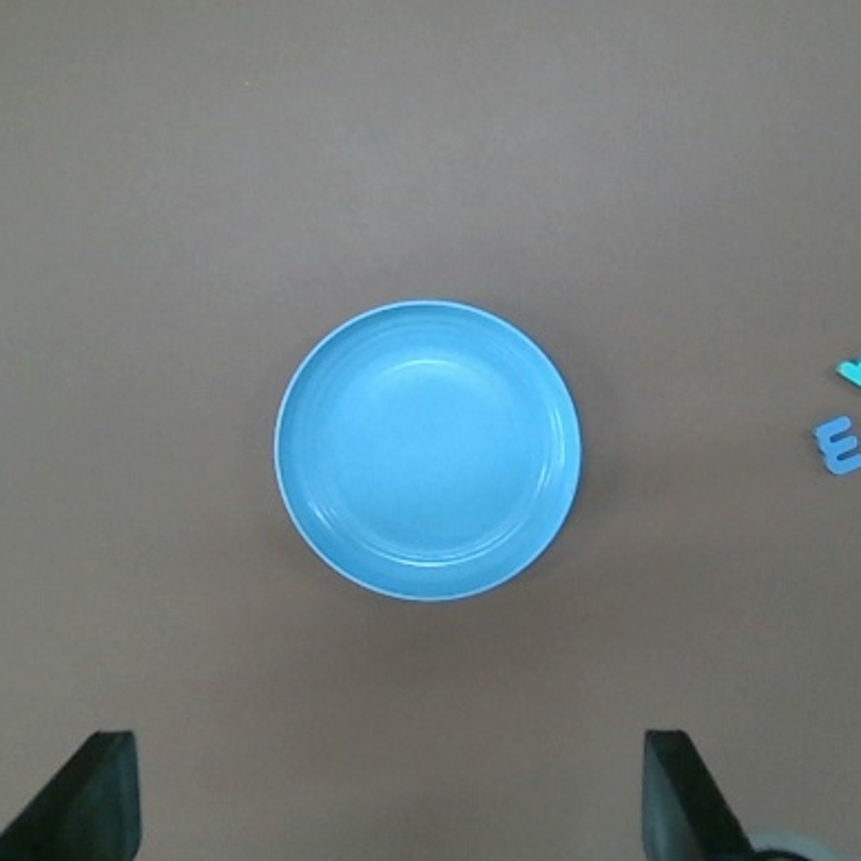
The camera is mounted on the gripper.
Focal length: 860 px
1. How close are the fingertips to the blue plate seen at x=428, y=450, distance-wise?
41.3 cm
